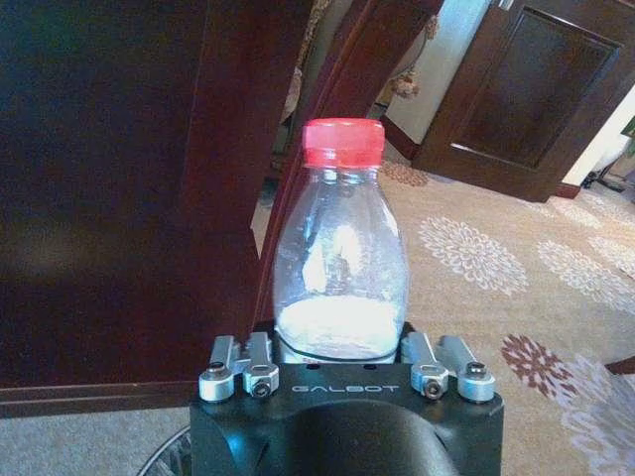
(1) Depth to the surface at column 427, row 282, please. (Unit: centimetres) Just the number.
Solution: 121
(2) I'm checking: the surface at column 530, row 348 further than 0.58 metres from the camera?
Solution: Yes.
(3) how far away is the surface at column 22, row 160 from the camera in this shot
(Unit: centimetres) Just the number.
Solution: 68
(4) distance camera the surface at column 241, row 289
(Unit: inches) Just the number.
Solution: 32
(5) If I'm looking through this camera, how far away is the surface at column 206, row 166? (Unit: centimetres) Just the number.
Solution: 84
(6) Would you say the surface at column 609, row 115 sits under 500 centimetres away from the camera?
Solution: Yes.
